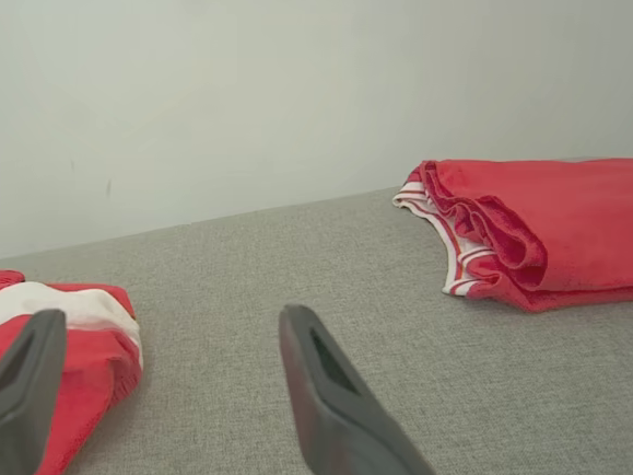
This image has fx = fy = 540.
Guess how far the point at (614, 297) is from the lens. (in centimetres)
31.0 cm.
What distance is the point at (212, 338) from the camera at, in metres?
0.296 m.
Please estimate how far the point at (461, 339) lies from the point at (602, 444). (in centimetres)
7.5 cm.
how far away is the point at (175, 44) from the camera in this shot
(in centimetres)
53.6 cm.
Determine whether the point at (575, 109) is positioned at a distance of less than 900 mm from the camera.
Yes.
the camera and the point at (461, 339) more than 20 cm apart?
Yes.
